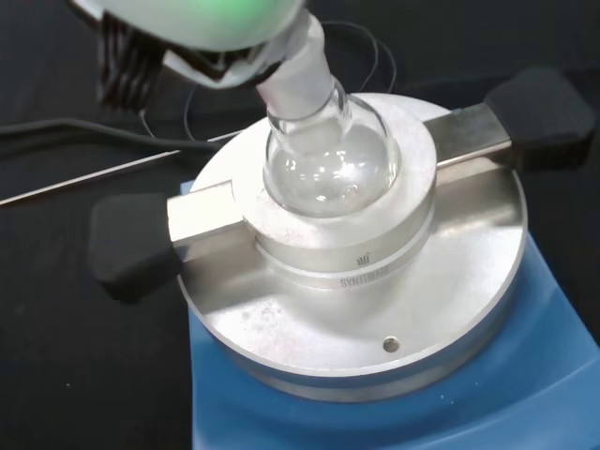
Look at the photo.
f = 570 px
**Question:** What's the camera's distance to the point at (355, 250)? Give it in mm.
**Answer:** 199 mm

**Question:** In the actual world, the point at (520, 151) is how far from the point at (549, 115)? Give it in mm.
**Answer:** 17 mm

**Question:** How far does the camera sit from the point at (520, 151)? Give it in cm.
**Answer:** 20.7 cm

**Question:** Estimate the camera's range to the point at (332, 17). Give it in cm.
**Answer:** 47.8 cm

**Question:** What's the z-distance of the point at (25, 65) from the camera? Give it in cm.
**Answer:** 51.1 cm

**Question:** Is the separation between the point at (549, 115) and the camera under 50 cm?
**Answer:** yep

